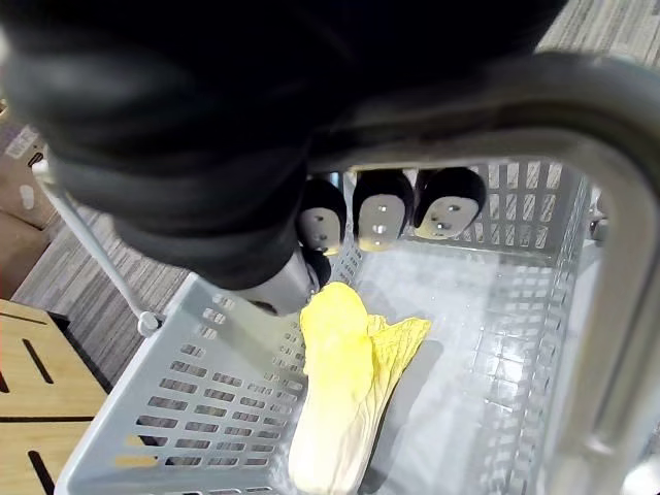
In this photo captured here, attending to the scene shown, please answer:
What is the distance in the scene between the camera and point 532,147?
0.053 metres

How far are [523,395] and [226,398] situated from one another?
0.262m

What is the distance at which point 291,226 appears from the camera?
3.08 inches

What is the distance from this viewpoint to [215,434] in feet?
0.892

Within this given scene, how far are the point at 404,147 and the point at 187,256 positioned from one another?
52 mm

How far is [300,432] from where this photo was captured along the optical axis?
260 millimetres

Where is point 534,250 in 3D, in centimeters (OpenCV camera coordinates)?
(21.5, -1.0, 31.4)

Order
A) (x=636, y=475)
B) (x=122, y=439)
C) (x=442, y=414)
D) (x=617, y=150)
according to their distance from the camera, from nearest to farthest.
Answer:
1. (x=617, y=150)
2. (x=636, y=475)
3. (x=122, y=439)
4. (x=442, y=414)

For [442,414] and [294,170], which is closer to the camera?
[294,170]

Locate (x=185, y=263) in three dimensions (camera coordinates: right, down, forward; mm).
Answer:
(-32, 1, 72)

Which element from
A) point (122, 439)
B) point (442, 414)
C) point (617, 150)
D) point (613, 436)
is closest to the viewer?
point (617, 150)

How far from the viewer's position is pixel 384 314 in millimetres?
359

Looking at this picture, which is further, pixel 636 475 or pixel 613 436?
pixel 636 475

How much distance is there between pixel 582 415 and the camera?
0.282 ft

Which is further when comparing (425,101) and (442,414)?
(442,414)

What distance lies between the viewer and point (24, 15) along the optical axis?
3.9 centimetres

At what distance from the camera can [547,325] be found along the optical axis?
0.910 feet

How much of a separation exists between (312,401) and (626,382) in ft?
0.752

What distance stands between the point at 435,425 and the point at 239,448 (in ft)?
0.612

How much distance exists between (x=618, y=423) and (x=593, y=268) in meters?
0.111

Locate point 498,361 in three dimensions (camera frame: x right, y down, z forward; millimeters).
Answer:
(168, 96, 295)

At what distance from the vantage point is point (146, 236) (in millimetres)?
67

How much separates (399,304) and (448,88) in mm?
322
